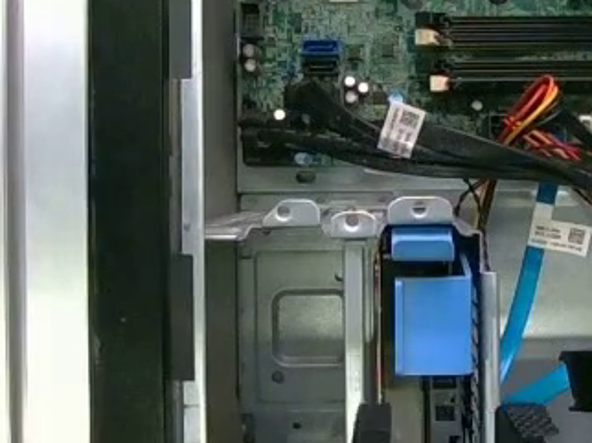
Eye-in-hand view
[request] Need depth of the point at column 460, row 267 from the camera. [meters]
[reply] 0.200 m
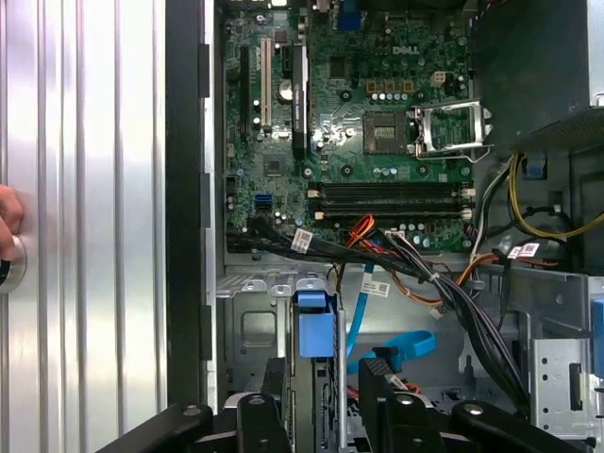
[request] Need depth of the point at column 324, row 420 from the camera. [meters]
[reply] 0.231 m
